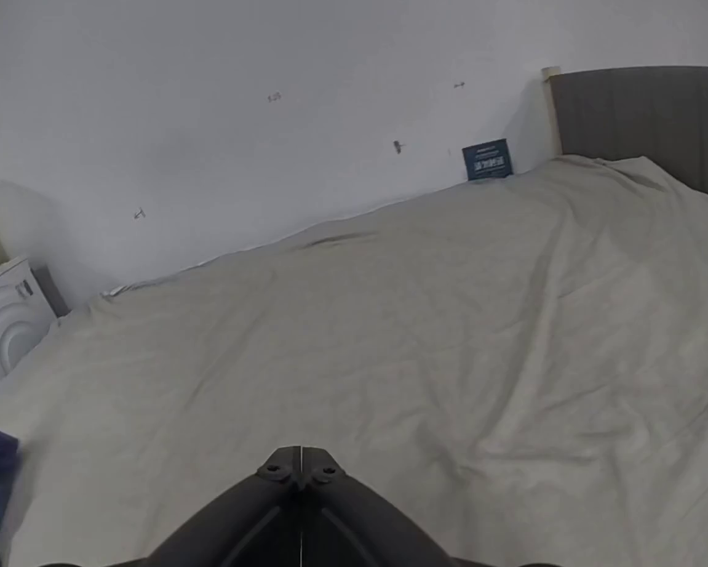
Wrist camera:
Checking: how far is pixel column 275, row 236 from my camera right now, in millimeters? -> 1226 mm
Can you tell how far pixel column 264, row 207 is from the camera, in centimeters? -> 118.1 cm
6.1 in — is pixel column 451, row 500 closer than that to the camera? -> nope
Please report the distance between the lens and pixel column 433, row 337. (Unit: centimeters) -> 46.3 cm
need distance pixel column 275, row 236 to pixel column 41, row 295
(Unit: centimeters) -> 109.0 cm
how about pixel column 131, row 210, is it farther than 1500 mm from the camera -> nope
